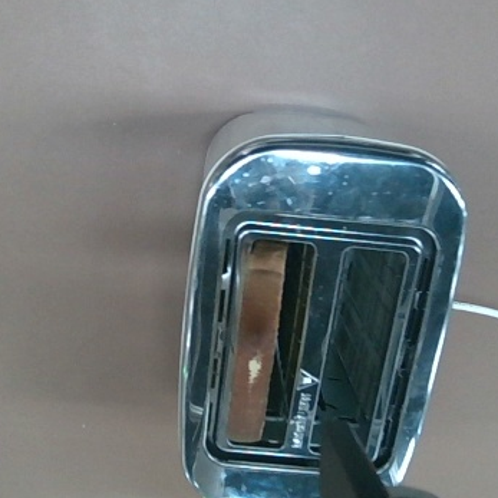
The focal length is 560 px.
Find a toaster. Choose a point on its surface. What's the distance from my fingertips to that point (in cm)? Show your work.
Where the fingertips would meet: at (163, 432), depth ≈ 16.4 cm
Toaster: at (333, 184), depth ≈ 30.0 cm
Forward = object depth - fingertip depth = 30.0 - 16.4 = 13.6 cm
Right of the fingertips ≈ 8.3 cm
Down from the fingertips ≈ -8.5 cm
Total distance = √(forward² + right² + down²) = √(13.6² + 8.3² + (-8.5)²) = 18.1 cm
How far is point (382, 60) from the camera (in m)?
0.456
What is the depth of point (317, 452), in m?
0.354
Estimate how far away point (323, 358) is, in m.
0.333
